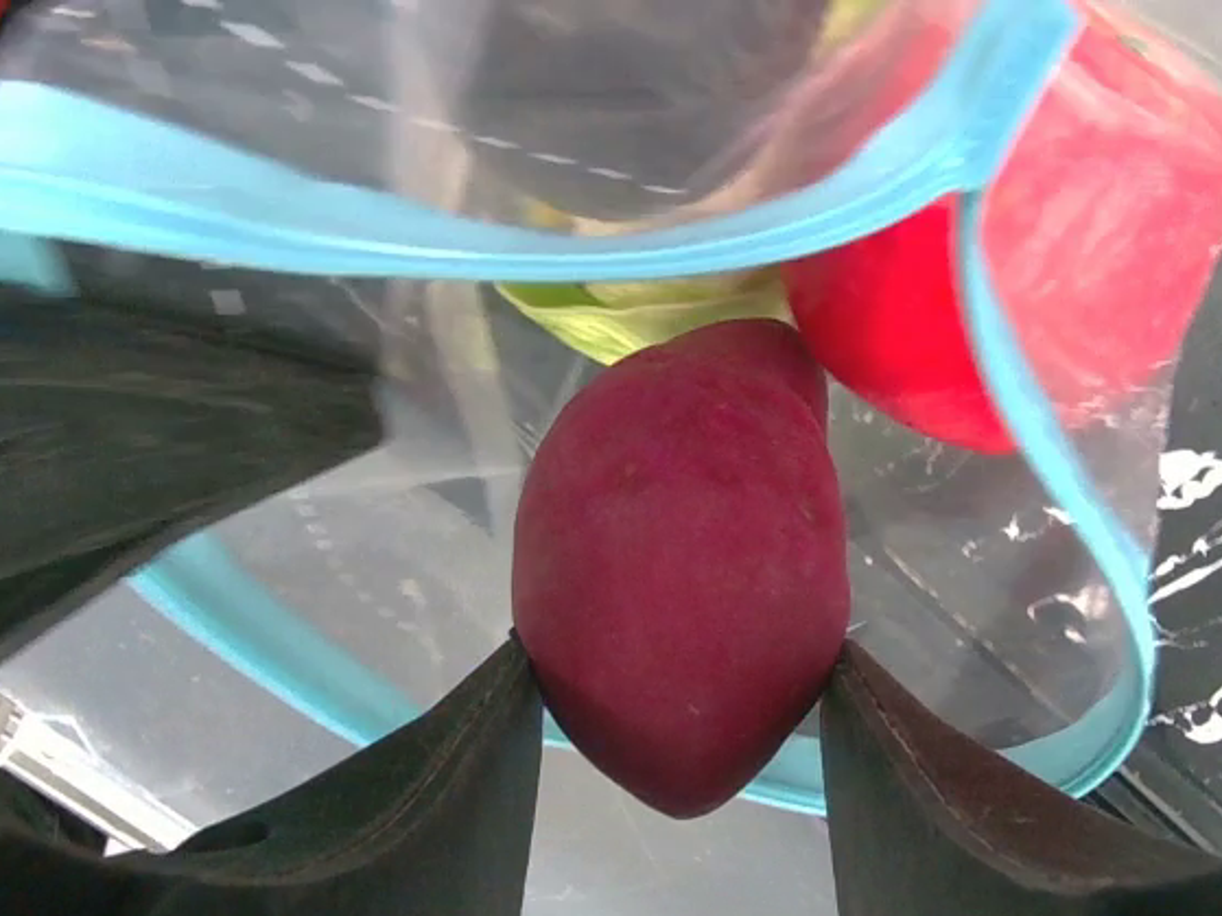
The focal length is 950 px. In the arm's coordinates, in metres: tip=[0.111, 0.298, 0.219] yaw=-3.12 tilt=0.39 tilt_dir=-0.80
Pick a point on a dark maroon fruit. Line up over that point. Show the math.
Dark maroon fruit: pixel (680, 558)
Spot straight below the gripper: (682, 655)
Error right in the image ≈ 0.004 m
Error up in the image ≈ 0.029 m
Image right, in the arm's axes = (cos(yaw), sin(yaw)) = (cos(-3.12), sin(-3.12)) = (-1.000, -0.022)
Image up, in the arm's axes = (-sin(yaw), cos(yaw)) = (0.022, -1.000)
Move = error right · image right + error up · image up = 0.004 · (-1.000, -0.022) + 0.029 · (0.022, -1.000) = (-0.003, -0.029) m
Goal = tip + move = (0.111, 0.298) + (-0.003, -0.029) = (0.108, 0.269) m
Length of the move = √((-0.003)² + (-0.029)²) = 0.029 m
Lined up to begin with (within 0.02 m)? 0.029 ≥ 0.02, so no
